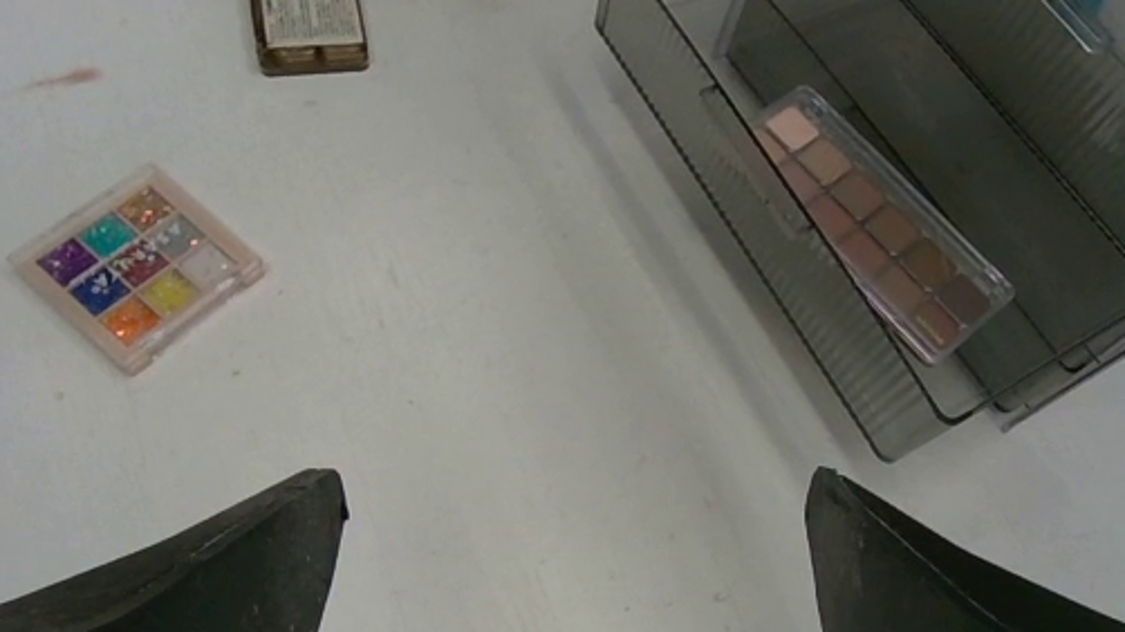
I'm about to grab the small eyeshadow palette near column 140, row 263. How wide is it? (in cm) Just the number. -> 7.2
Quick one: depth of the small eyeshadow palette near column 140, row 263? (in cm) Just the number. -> 36.7
